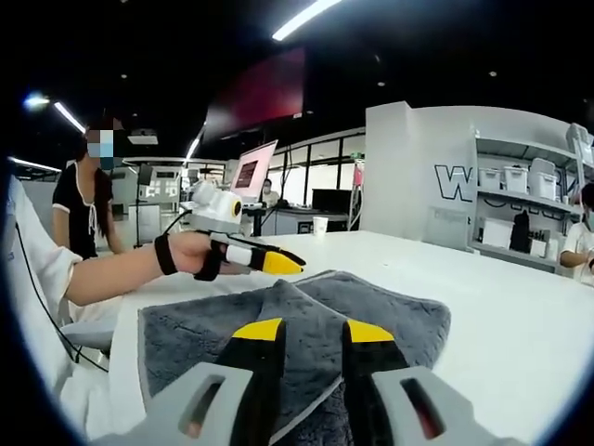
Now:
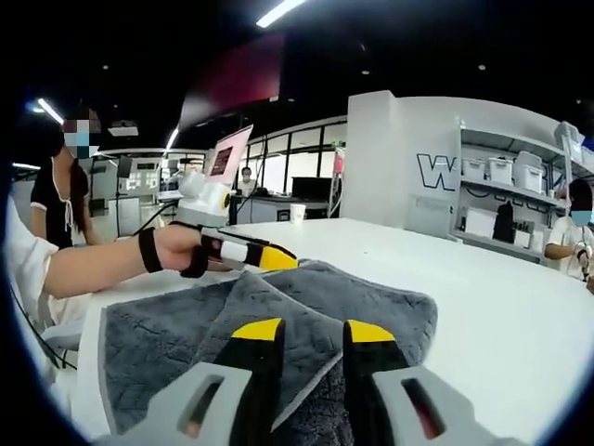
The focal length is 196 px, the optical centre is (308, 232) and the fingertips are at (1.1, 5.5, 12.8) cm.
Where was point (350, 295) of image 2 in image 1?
[372, 302]
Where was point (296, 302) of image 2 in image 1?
[327, 308]
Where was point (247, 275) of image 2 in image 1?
[282, 283]
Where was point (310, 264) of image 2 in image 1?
[336, 274]
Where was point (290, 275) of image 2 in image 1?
[318, 284]
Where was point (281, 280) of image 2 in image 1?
[311, 288]
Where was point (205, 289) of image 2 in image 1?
[240, 295]
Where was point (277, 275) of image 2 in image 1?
[307, 284]
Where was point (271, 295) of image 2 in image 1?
[304, 301]
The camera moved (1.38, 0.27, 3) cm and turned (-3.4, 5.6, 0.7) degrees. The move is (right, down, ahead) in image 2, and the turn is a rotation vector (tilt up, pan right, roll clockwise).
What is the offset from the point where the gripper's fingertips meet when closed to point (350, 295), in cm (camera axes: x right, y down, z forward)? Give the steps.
Same point in image 1: (372, 302)
Lens distortion: small
Without the rotation = (372, 302) rotated by (3.4, -5.6, -0.7) degrees = (351, 287)
Disparity in y = 287 − 295 = -8 px, too small to triangulate
Depth by eye ≈ 24.2 cm
Right of the camera ≈ 5.5 cm
Down from the camera ≈ 8.2 cm
Offset = (right, down, depth) − fingertips = (5.5, 8.2, 24.2) − (1.1, 5.5, 12.8) = (4.4, 2.7, 11.4) cm
Would the fingertips close on that exact spot? no
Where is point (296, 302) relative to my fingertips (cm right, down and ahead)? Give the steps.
Same point in image 1: (327, 308)
Lens distortion: too large to triangulate
Depth by eye ≈ 20.1 cm
Right of the camera ≈ -1.3 cm
Down from the camera ≈ 7.5 cm
Offset = (right, down, depth) − fingertips = (-1.3, 7.5, 20.1) − (1.1, 5.5, 12.8) = (-2.4, 2.0, 7.3) cm
Would the fingertips close on that exact spot? no
